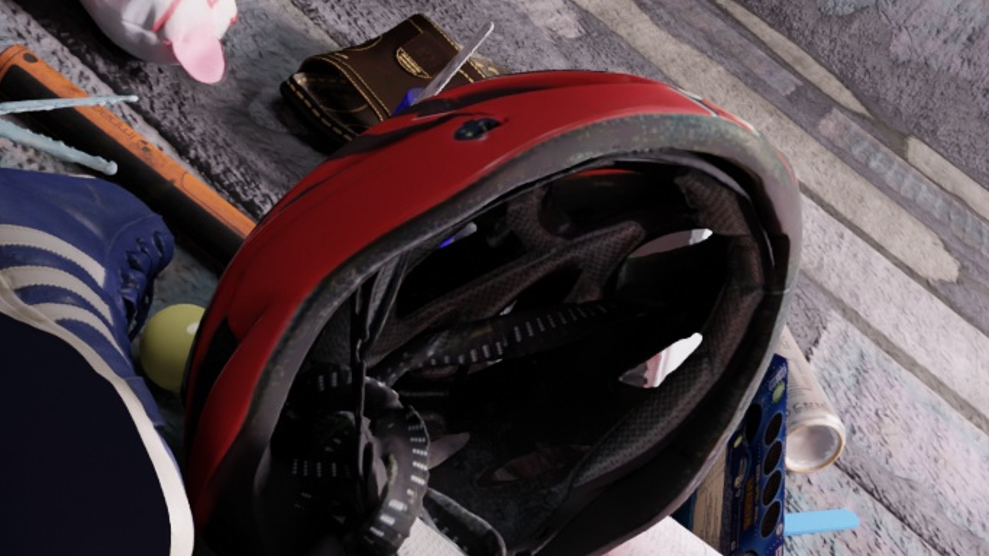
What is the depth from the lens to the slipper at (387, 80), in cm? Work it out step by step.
Edge pixels: (281, 93), (501, 71)
Actual size across the view ≈ 16.7 cm
Size in pixels = √((501 − 281)² + (93 − 71)²) = 221 px
Focal length ≈ 1330 px
Depth = focal length × actual size / size in pixels = 1330 × 16.7 / 221 = 100.5 cm
